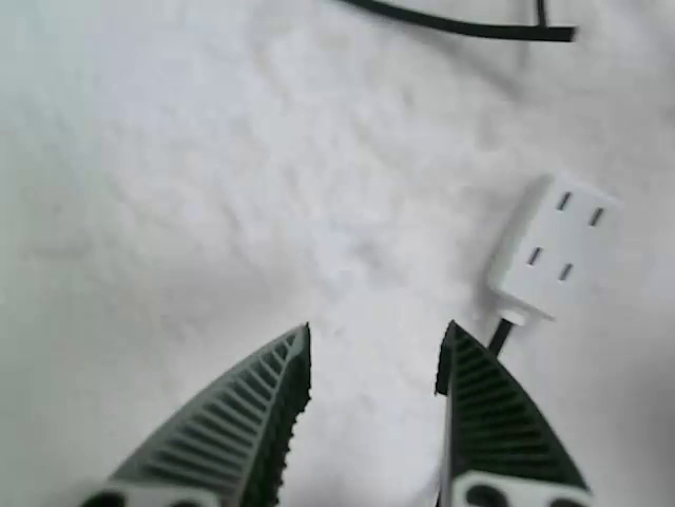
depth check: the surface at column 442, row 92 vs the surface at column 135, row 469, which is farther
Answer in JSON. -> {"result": "surface at column 442, row 92"}
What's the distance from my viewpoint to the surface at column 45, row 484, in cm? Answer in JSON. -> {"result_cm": 20.9}
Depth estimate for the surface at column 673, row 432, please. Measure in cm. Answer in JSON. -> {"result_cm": 18.4}
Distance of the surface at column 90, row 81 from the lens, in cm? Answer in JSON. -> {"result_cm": 18.1}
